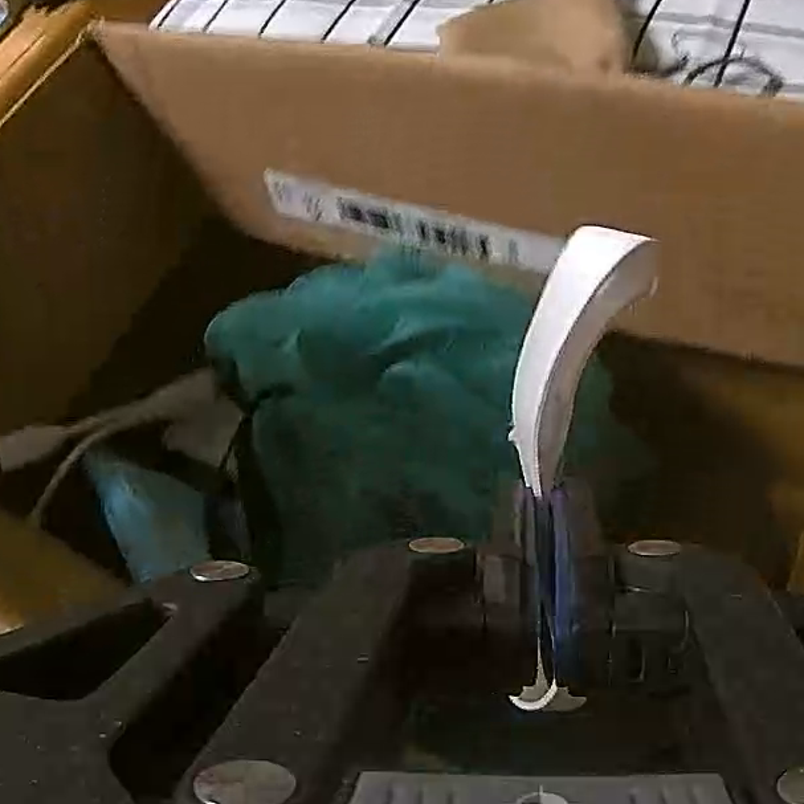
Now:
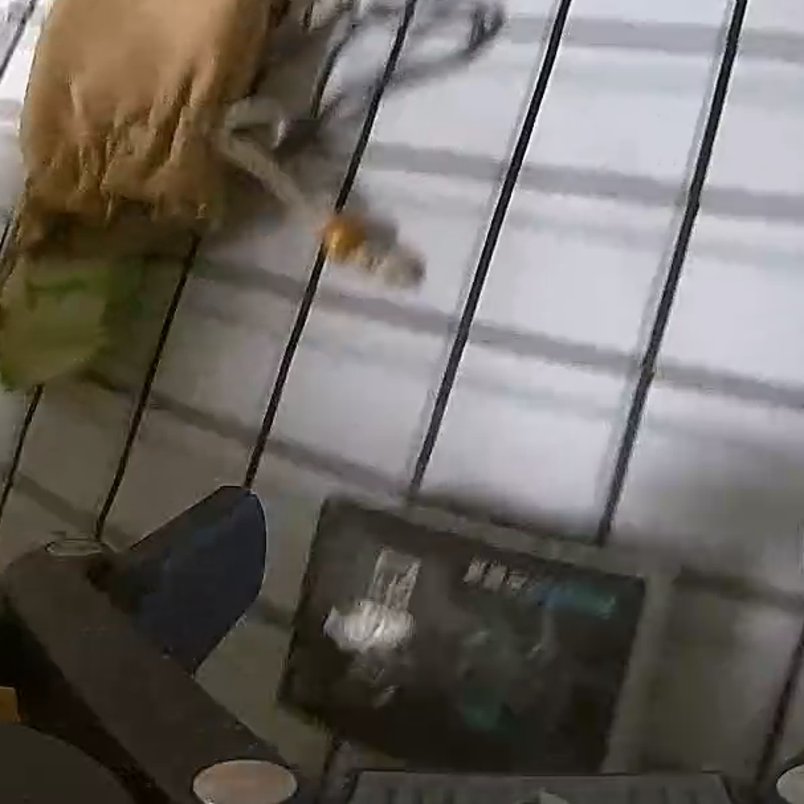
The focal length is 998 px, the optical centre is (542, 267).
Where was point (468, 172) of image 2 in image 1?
hidden
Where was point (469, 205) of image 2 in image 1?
hidden
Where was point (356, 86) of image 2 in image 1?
hidden
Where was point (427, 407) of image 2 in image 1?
hidden
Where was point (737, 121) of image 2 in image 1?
out of view
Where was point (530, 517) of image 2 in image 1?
out of view
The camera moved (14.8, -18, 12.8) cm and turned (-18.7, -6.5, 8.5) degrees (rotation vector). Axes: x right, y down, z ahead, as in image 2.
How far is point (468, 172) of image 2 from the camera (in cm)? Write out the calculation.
Match in image 1: hidden, so can't triangulate
Depth by eye ≈ 24.8 cm
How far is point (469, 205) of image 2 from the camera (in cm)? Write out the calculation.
Match in image 1: hidden, so can't triangulate
Depth by eye ≈ 24.5 cm
